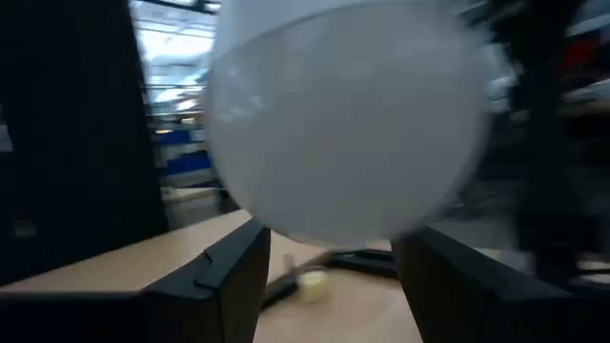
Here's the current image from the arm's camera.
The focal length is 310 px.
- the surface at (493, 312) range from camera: 6.1 cm
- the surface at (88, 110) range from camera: 109.5 cm
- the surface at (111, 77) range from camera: 114.5 cm
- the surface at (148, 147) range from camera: 122.0 cm
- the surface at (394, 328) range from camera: 41.6 cm
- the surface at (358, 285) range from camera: 55.0 cm
